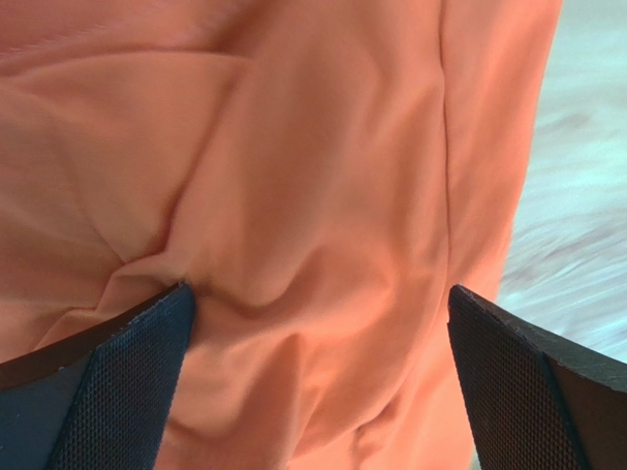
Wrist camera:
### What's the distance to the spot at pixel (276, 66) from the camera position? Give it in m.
approximately 0.125m

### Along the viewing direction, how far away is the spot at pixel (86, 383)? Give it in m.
approximately 0.082m

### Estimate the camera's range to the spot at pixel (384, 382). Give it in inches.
approximately 7.5in

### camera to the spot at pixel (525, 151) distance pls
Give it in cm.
approximately 18.0cm

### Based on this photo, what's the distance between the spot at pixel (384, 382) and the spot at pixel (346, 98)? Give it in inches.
approximately 4.8in

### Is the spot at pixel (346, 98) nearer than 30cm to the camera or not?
yes

